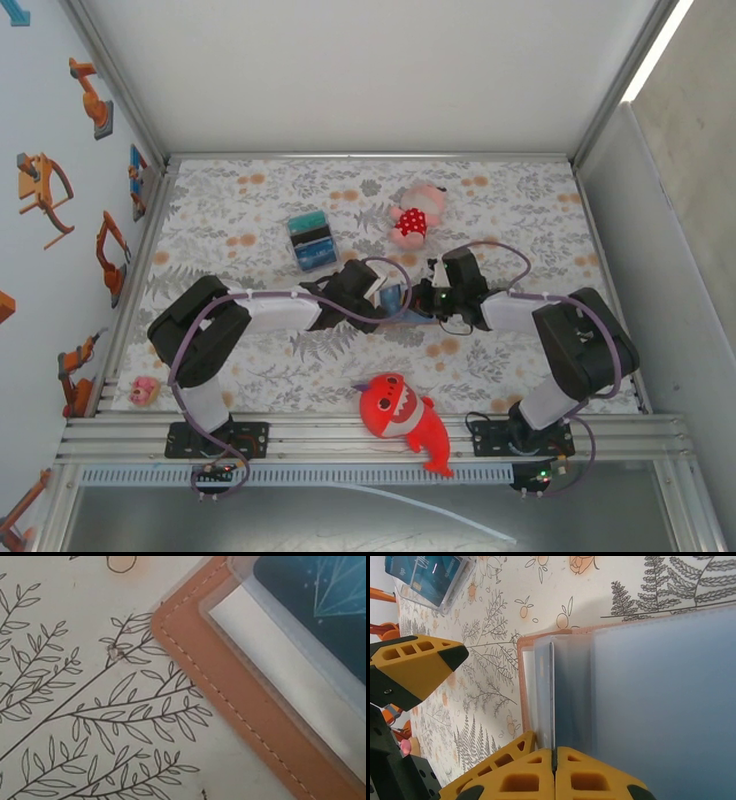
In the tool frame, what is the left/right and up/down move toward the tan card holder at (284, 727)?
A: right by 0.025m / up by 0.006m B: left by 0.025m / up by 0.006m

A

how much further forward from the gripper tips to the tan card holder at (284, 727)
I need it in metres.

0.014m

